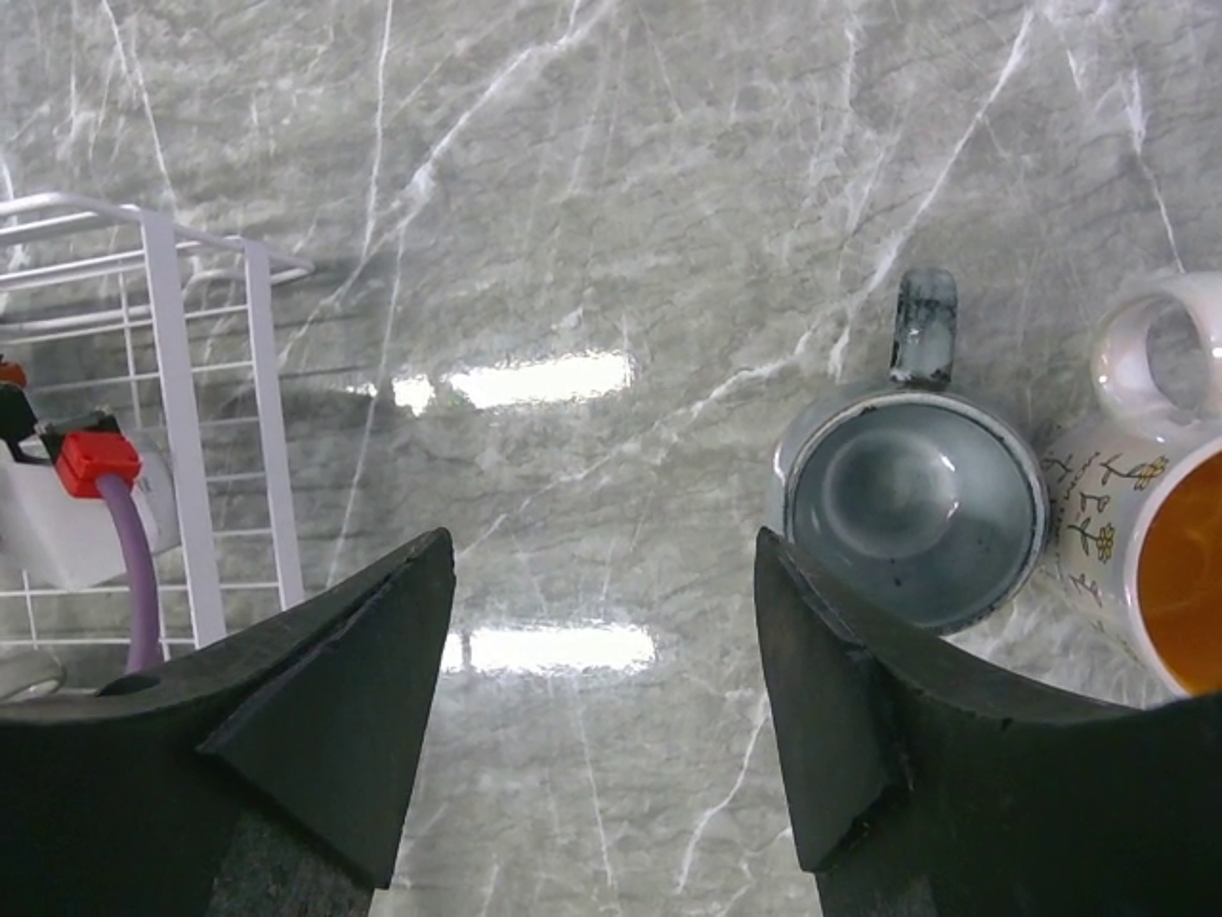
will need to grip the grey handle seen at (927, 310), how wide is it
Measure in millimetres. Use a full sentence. Measured across, the grey handle seen at (927, 310) comes to 18 millimetres.
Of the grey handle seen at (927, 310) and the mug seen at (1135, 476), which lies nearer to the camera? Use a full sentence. Of the grey handle seen at (927, 310) and the mug seen at (1135, 476), the one in front from the camera's view is the mug.
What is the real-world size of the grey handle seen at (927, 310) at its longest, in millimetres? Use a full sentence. The longest side of the grey handle seen at (927, 310) is approximately 40 millimetres.
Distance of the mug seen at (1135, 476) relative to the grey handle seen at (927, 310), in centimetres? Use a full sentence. The mug seen at (1135, 476) lies at a distance from the grey handle seen at (927, 310) of about 7.7 centimetres.
